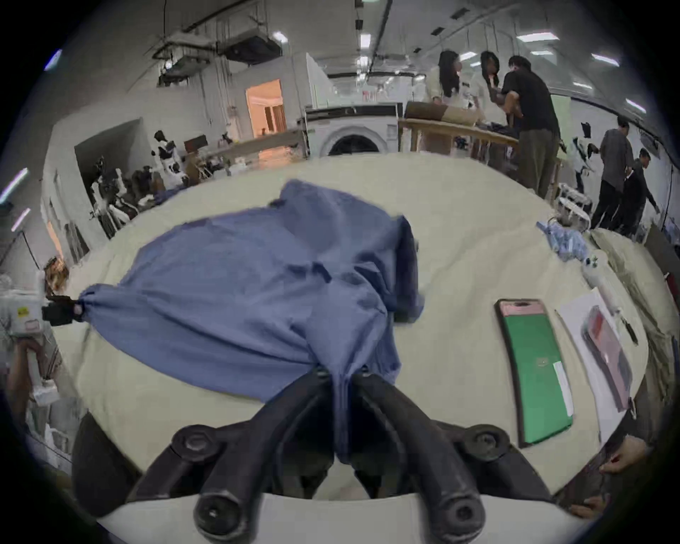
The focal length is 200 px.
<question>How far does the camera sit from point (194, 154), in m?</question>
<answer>Its depth is about 3.51m.</answer>
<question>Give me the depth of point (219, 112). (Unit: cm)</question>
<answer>I'd say 372cm.</answer>
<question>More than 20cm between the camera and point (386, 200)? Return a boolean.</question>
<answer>true</answer>
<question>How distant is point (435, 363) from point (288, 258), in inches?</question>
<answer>~9in</answer>
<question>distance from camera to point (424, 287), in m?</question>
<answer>Somewhere near 0.22m.</answer>
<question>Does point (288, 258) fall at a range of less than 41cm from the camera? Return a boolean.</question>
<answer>true</answer>
